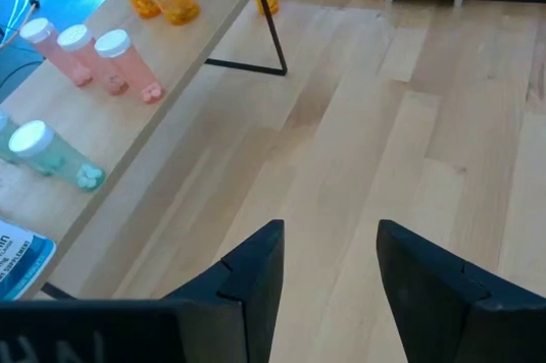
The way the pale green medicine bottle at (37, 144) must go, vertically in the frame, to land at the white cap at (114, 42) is up.
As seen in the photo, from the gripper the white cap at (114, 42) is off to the left.
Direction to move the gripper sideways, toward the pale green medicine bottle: left.
